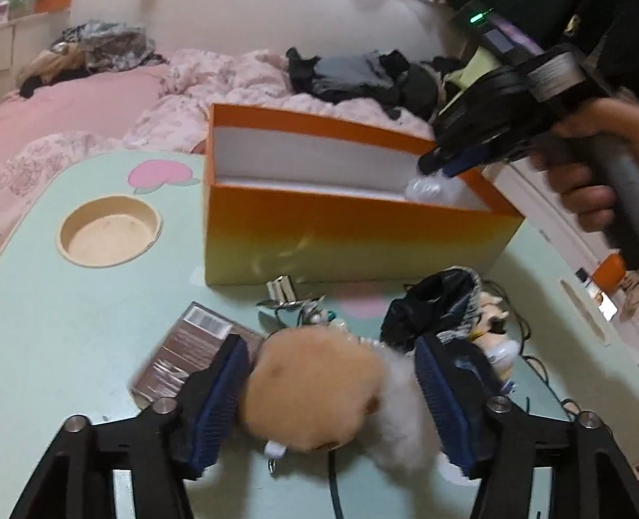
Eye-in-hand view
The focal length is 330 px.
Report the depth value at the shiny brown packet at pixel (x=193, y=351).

128 mm

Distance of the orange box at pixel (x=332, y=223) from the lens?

175 mm

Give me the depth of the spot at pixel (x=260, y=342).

134 mm

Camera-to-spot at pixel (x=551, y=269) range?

327 mm

